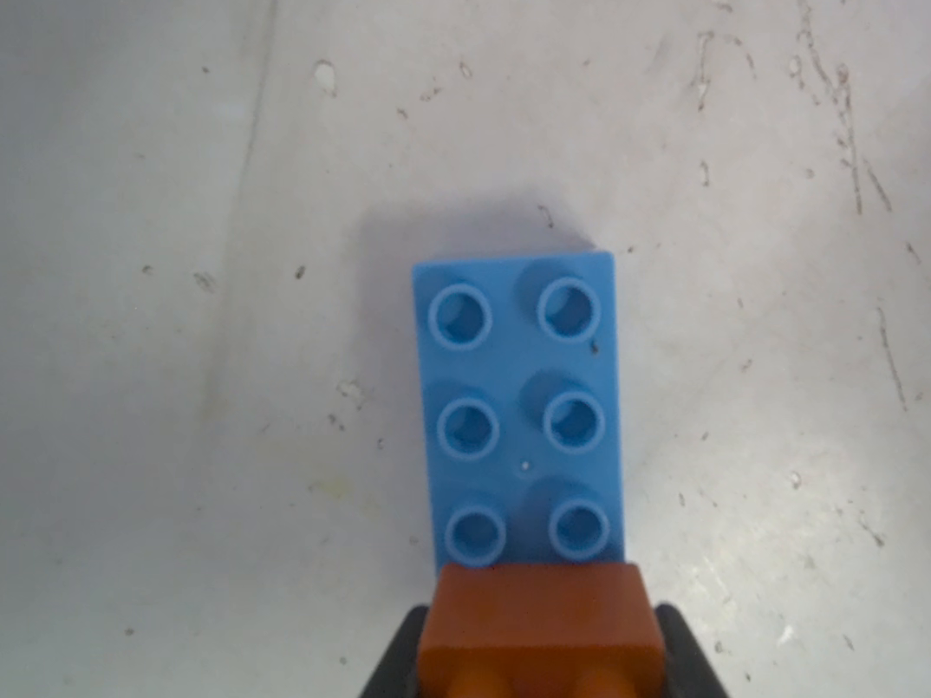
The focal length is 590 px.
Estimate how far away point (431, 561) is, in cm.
11.6
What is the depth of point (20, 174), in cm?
10.4
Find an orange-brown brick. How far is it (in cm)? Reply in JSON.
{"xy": [541, 651], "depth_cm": 7.5}
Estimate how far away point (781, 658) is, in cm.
12.1
